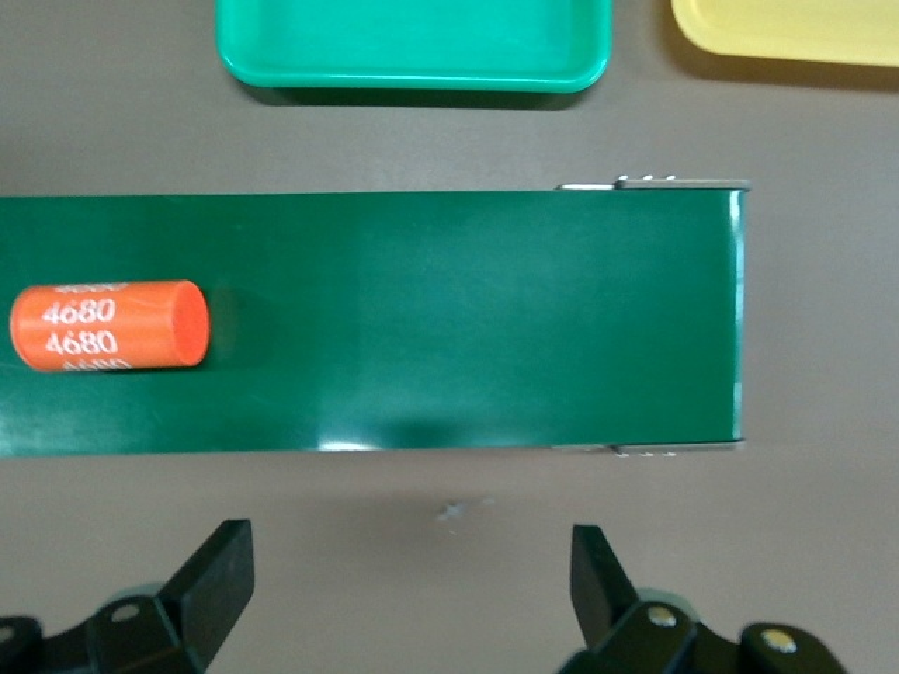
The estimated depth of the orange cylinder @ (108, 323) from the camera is 264 millimetres.
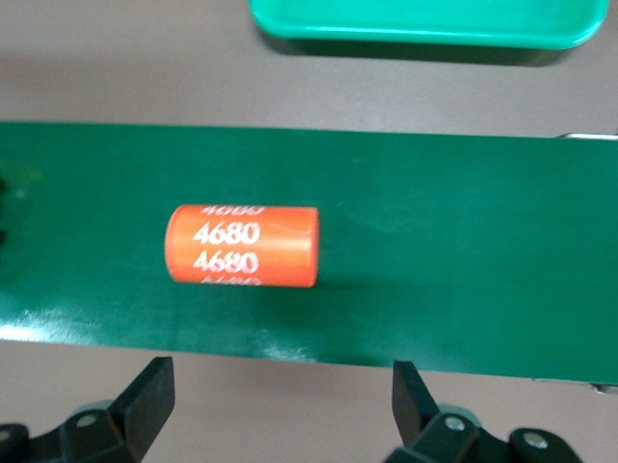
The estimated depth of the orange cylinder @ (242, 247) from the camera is 97 millimetres.
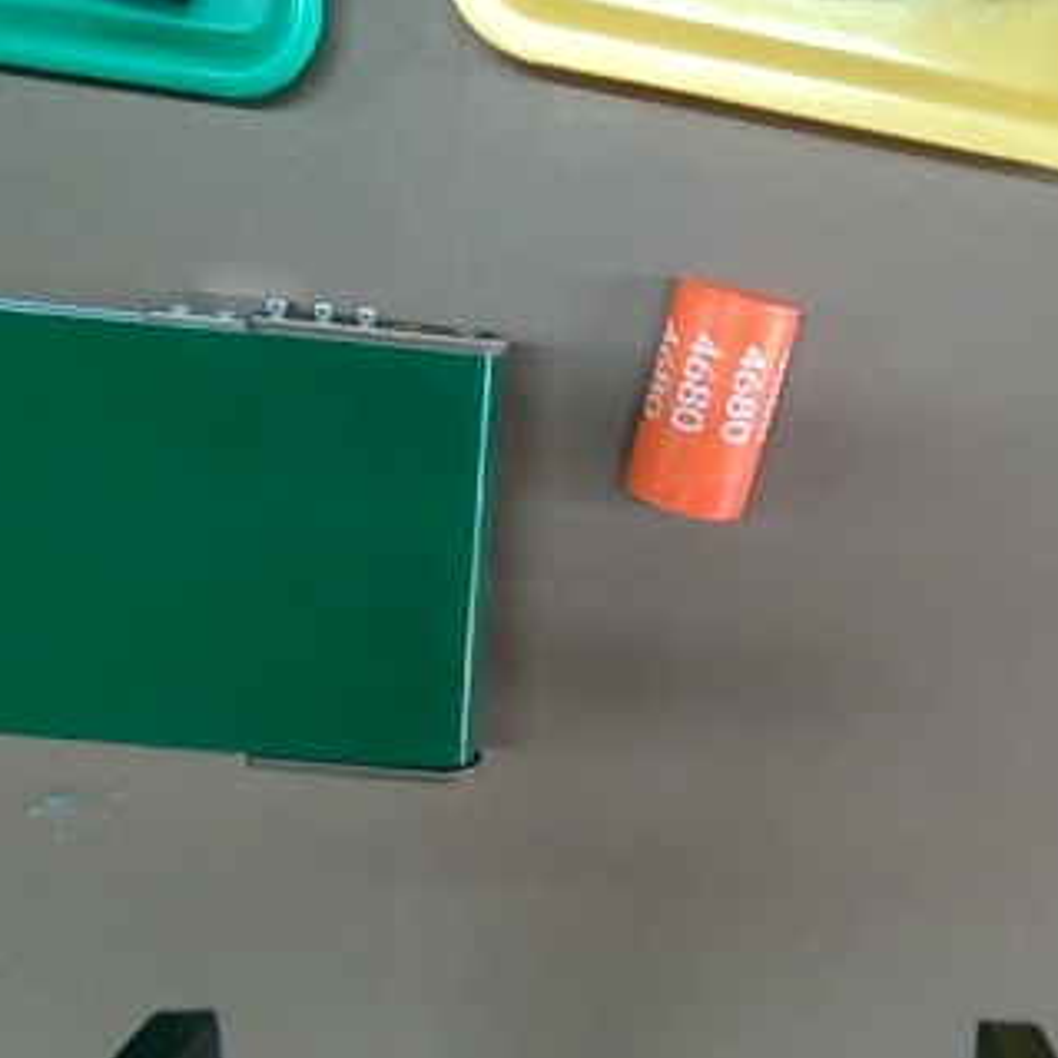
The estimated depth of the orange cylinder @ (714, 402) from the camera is 459 millimetres.
